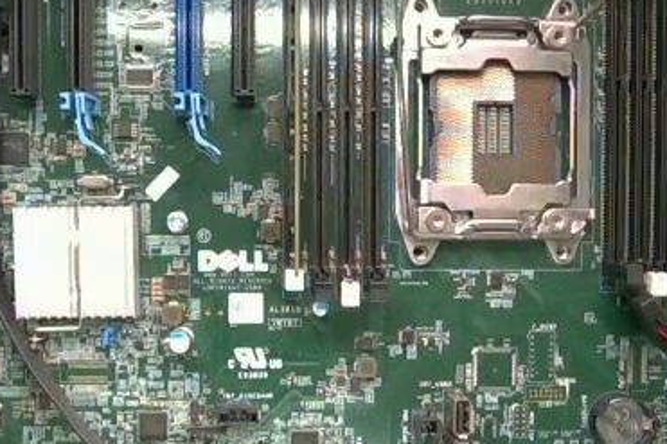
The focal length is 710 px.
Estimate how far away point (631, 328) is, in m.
0.278
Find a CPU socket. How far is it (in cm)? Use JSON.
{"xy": [495, 88], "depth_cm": 27.0}
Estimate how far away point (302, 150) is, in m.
0.268
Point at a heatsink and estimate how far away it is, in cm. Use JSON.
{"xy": [74, 250], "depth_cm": 26.1}
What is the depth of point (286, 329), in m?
0.273
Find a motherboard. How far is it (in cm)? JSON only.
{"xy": [342, 169], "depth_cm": 26.6}
